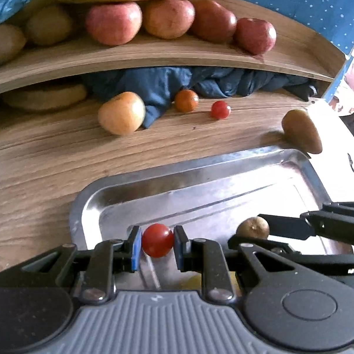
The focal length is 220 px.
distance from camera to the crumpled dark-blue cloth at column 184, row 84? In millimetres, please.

244 millimetres

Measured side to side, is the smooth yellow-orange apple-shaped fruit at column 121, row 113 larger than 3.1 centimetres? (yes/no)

Yes

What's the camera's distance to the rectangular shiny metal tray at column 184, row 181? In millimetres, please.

201 millimetres

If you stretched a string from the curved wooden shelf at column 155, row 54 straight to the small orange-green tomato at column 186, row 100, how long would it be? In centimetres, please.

6.7 centimetres

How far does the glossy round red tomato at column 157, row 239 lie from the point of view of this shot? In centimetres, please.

13.9 centimetres

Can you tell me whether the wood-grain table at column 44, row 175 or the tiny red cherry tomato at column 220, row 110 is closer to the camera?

The wood-grain table

